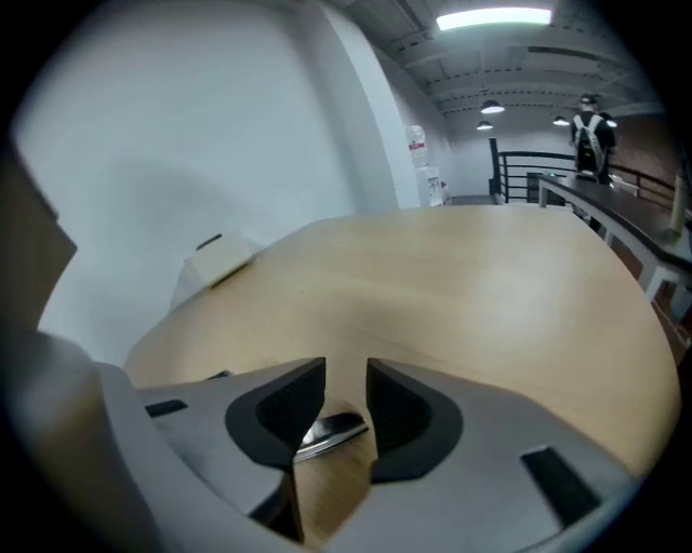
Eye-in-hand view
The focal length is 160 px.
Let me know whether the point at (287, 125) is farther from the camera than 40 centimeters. Yes.
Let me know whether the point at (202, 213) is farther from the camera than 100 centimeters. No.
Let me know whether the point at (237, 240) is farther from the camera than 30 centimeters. Yes.
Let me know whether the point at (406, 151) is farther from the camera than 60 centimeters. Yes.
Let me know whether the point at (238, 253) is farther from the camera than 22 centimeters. Yes.
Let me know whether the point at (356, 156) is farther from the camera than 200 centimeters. No.
